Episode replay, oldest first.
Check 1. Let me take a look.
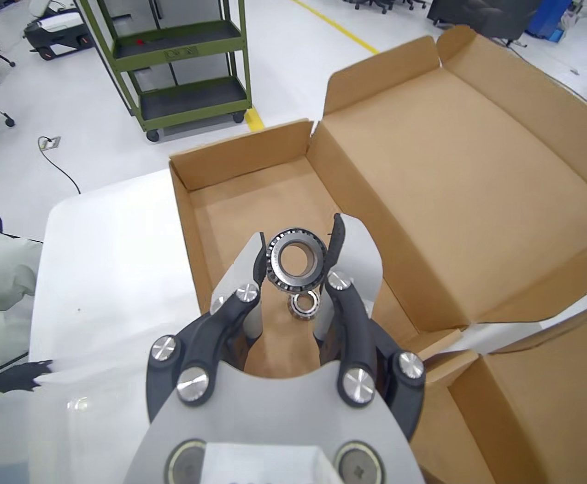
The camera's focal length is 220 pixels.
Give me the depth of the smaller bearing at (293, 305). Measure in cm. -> 24.0
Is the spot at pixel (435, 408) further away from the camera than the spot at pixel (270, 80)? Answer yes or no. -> no
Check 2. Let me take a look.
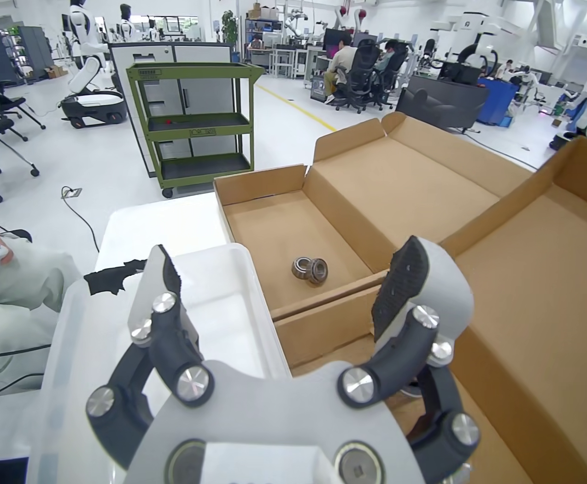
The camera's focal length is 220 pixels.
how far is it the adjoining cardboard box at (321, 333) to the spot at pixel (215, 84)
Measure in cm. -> 168.7
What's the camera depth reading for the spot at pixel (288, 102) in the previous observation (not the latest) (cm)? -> 135.4
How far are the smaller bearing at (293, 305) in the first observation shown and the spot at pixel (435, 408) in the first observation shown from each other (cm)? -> 17.0
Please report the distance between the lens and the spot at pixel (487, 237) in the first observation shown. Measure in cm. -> 20.7
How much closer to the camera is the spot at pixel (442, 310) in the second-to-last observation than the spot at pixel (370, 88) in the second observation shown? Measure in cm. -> 265.3
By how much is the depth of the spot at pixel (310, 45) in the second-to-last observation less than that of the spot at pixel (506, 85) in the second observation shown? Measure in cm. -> 91.8
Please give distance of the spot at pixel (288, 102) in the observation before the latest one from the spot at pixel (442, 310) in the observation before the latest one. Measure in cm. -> 151.0
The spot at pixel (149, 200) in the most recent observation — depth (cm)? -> 140.9
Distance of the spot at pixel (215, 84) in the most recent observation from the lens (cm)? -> 136.1
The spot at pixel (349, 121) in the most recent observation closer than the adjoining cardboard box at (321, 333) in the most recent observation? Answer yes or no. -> no
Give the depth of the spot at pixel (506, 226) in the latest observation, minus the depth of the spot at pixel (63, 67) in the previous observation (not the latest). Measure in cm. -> -141.3
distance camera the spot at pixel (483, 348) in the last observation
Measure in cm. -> 22.0
